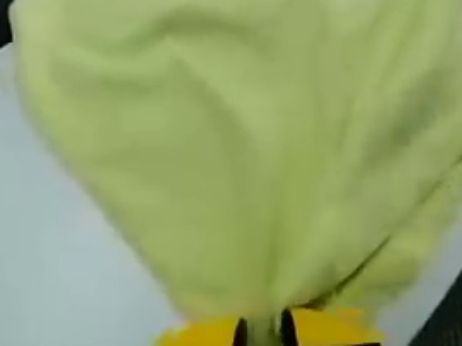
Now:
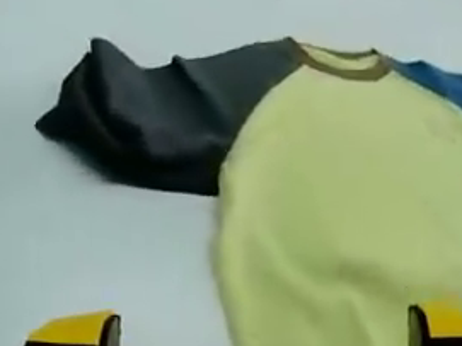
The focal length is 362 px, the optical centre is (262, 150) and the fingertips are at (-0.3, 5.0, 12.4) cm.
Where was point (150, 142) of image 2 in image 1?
out of view
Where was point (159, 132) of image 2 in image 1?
out of view
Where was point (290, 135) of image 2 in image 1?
out of view
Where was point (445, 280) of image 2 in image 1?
out of view
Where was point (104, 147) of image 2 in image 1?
out of view
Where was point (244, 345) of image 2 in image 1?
[68, 156]
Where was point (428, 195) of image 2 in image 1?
out of view
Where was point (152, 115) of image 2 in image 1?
out of view
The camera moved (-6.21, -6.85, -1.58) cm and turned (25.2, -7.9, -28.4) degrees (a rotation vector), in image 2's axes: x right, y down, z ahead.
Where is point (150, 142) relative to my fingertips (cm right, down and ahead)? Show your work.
In image 1: out of view, so can't triangulate
Estimated depth ~ 22.4 cm
Right of the camera ~ -7.1 cm
Down from the camera ~ -0.6 cm
Offset = (right, down, depth) - fingertips = (-7.1, -0.6, 22.4) - (-0.3, 5.0, 12.4) = (-6.8, -5.6, 10.0) cm
Between the fingers? no
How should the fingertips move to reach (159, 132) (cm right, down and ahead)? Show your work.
In image 1: out of view, so can't triangulate
Estimated depth ~ 23.4 cm
Right of the camera ~ -6.9 cm
Down from the camera ~ -1.2 cm
Offset = (right, down, depth) - fingertips = (-6.9, -1.2, 23.4) - (-0.3, 5.0, 12.4) = (-6.6, -6.2, 11.0) cm
Between the fingers? no
